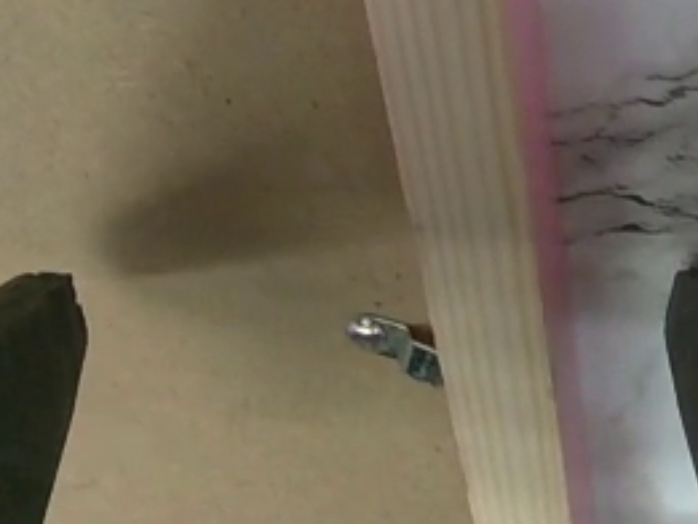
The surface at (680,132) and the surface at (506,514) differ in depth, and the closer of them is the surface at (680,132).
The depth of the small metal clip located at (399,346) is 16.7 cm.
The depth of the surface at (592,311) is 15.7 cm.
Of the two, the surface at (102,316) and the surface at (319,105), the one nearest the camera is the surface at (319,105).
